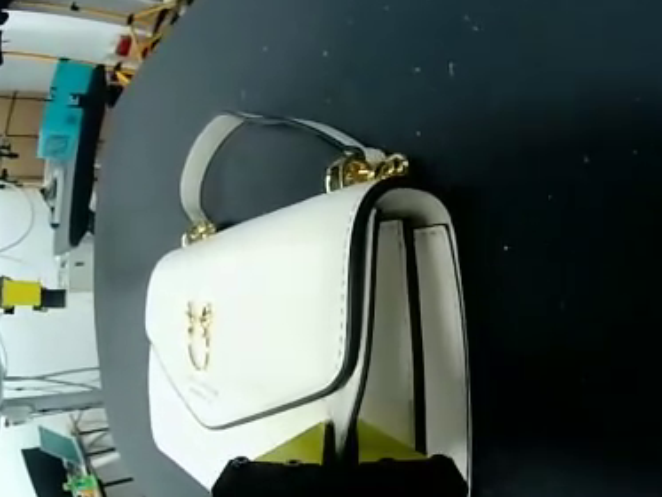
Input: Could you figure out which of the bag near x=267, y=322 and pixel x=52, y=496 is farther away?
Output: Pixel x=52, y=496, I'd say.
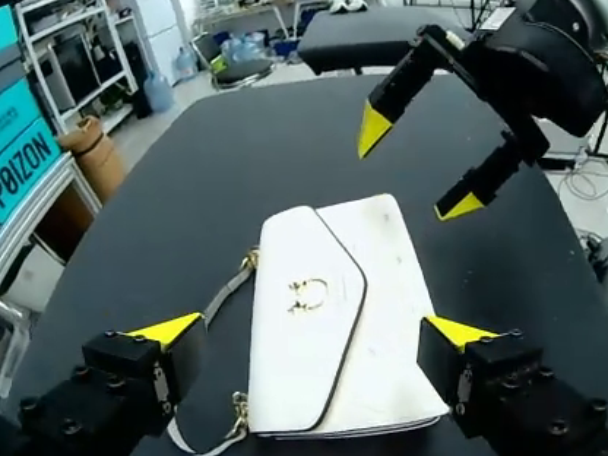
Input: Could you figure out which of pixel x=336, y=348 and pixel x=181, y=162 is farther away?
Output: Pixel x=181, y=162, I'd say.
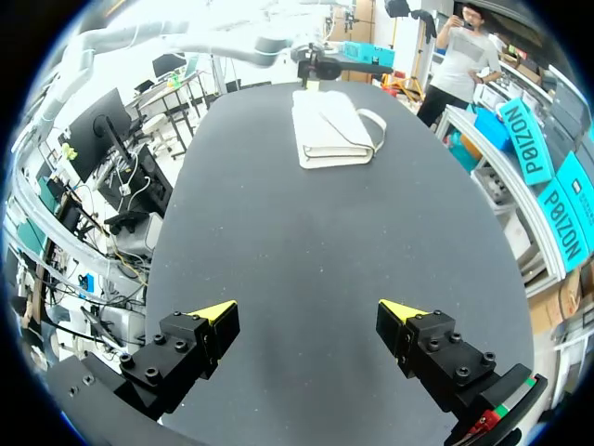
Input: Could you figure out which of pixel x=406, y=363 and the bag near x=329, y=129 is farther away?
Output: The bag near x=329, y=129, I'd say.
